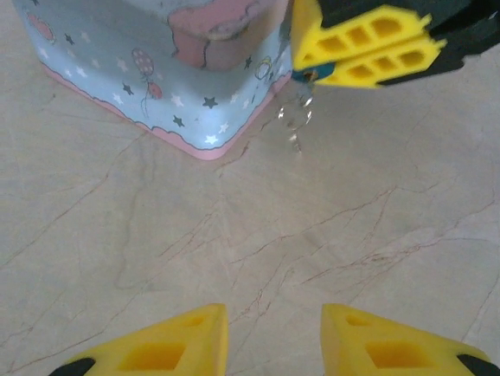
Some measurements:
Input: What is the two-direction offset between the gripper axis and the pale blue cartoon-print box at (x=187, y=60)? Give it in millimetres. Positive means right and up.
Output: [-34, 61]
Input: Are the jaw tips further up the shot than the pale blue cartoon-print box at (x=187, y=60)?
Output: no
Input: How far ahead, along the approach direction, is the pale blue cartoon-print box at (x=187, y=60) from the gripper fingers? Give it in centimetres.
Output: 7.4
